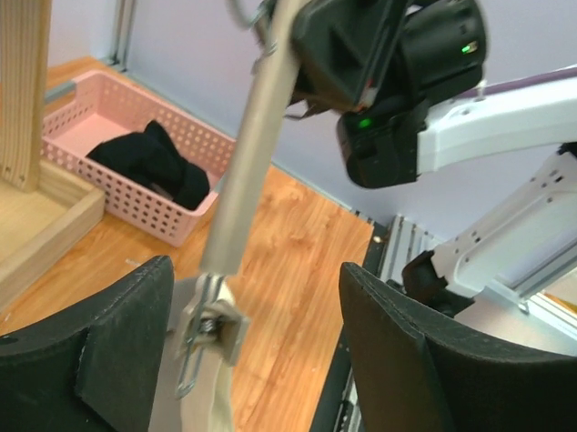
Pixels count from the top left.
Looking at the gripper, is the black underwear @ (153, 164) off to its left or its right?
=> left
Distance from the jaw tips to the black underwear @ (153, 164) along the approach axis? (in centimetres)
=> approx. 33.6 cm
